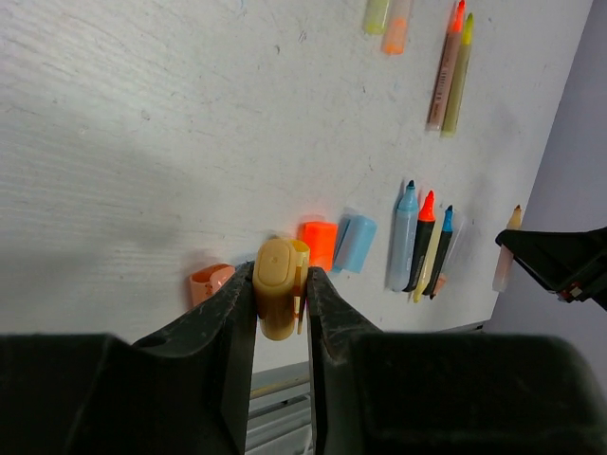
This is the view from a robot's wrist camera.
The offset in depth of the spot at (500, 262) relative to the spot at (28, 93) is 30.2 centimeters.
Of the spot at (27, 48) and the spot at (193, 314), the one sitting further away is the spot at (27, 48).
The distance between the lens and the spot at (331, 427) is 6.4 centimeters.
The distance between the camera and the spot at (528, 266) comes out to 40.2 centimeters.
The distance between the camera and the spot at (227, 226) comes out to 19.7 centimeters.
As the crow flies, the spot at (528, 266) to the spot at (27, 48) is 45.3 centimeters.
